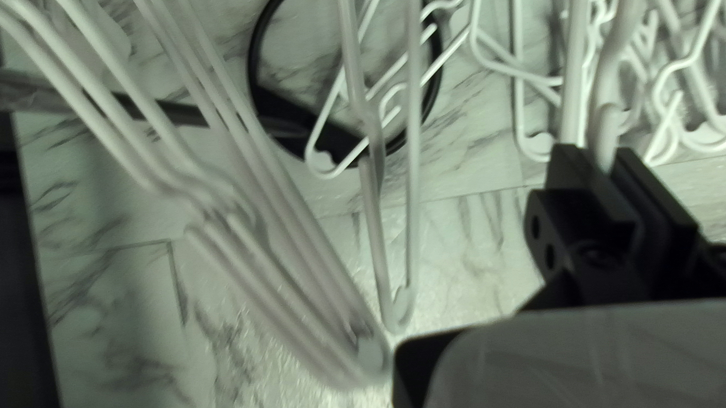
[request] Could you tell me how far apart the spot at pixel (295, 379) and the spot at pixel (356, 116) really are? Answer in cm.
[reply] 21.7 cm
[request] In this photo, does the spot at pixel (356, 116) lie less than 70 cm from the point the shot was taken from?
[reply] yes
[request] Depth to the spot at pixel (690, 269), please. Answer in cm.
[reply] 11.7 cm
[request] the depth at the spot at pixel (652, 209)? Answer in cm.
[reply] 12.6 cm
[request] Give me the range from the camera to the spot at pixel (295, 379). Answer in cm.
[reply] 46.3 cm
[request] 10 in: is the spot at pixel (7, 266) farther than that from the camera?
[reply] yes
